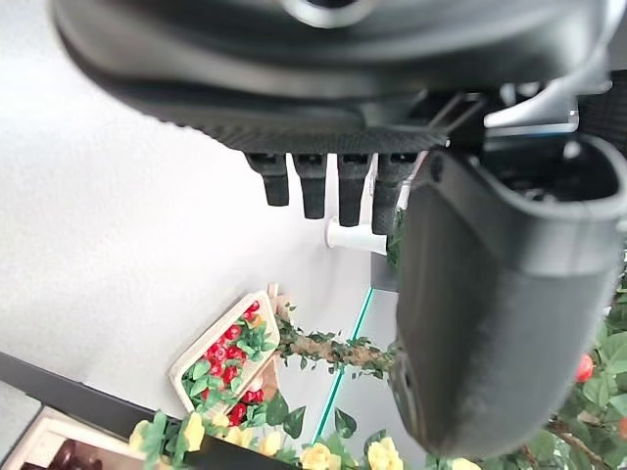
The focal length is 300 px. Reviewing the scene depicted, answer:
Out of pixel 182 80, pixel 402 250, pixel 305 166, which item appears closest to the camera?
pixel 182 80

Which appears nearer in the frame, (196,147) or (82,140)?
(82,140)

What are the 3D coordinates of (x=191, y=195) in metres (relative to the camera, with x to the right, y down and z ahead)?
(-0.407, -0.149, 0.881)

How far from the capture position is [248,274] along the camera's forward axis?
1175 mm

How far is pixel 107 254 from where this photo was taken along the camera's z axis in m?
0.684

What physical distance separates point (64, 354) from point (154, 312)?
0.697 ft

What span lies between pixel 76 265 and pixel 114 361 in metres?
0.257

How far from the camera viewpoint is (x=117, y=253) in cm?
70.6

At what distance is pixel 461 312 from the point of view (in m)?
0.063

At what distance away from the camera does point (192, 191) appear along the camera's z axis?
88.4 centimetres

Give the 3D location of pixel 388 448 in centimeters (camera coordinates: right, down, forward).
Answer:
(5.4, 18.6, 27.3)

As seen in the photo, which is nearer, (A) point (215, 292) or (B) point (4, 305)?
(B) point (4, 305)

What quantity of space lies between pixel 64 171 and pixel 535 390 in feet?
2.621

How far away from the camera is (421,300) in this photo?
0.236 ft

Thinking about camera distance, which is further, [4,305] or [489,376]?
[4,305]

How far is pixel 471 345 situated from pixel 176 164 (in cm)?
91.9

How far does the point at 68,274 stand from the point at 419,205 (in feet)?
2.581

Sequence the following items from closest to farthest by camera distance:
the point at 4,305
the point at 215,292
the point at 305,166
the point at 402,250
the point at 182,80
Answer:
1. the point at 182,80
2. the point at 402,250
3. the point at 305,166
4. the point at 4,305
5. the point at 215,292

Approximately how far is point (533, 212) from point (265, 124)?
5.2cm

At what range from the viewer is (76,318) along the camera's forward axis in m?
0.637

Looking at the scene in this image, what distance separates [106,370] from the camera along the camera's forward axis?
0.706 metres

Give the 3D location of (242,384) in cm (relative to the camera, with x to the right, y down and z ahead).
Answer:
(-28.0, 44.7, 96.0)

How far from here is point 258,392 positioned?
1.027m
